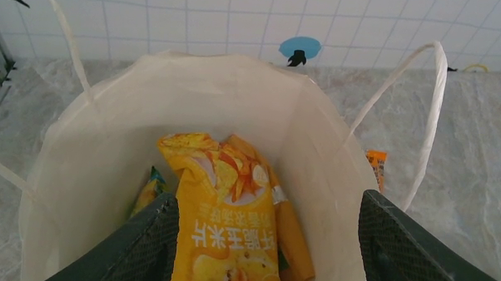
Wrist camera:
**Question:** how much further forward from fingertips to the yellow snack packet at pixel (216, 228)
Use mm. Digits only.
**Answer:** 94

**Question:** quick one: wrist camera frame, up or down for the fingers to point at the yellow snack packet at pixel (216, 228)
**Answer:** down

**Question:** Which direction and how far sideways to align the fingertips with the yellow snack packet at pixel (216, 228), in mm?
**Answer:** left: 36

